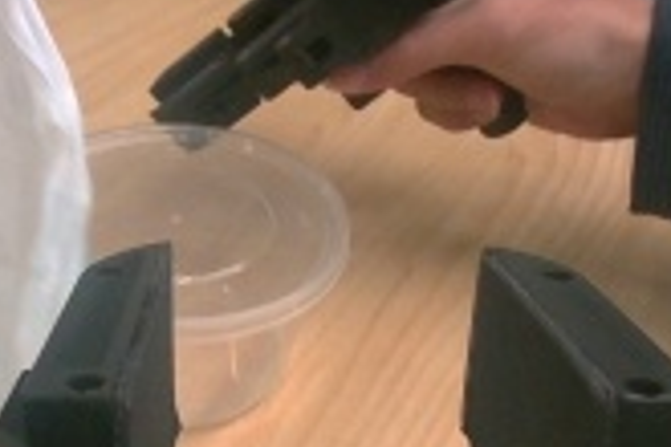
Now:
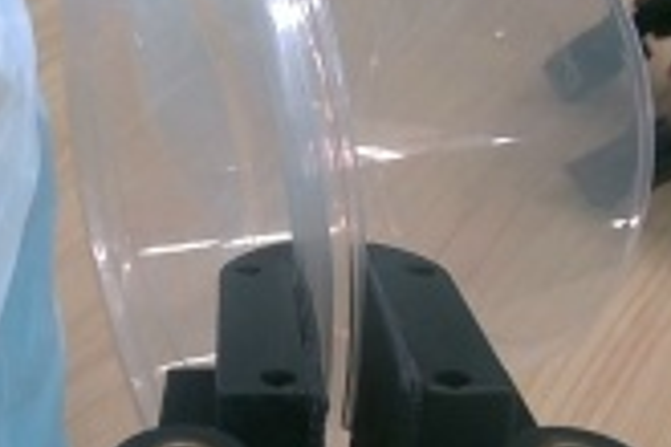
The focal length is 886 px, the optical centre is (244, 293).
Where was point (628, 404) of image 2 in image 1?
hidden
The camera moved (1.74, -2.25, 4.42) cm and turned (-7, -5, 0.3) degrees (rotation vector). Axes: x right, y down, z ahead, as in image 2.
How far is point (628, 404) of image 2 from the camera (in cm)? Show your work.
In image 1: hidden, so can't triangulate
Depth by eye ≈ 27.9 cm
